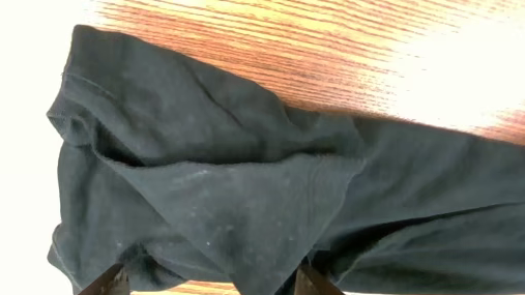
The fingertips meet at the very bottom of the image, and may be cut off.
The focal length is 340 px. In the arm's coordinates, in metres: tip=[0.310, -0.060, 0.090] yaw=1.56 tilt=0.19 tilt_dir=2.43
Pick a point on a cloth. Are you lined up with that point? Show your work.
Cloth: at (227, 186)
Going straight down, the gripper lands at: (192, 175)
Offset right in the picture ≈ 0.019 m
Offset up in the picture ≈ -0.007 m
Picture right, in the arm's axes = (cos(yaw), sin(yaw)) = (cos(1.56), sin(1.56)) = (0.011, 1.000)
Picture up, in the arm's axes = (-sin(yaw), cos(yaw)) = (-1.000, 0.011)
Move = offset right × picture right + offset up × picture up = 0.019 × (0.011, 1.000) + (-0.007) × (-1.000, 0.011) = (0.007, 0.019) m
Goal = tip + move = (0.310, -0.060) + (0.007, 0.019) = (0.317, -0.041) m
Distance to move = √(0.007² + 0.019²) = 0.02025 m
Lined up (within 0.02 m)? 0.02025 ≥ 0.02, so no
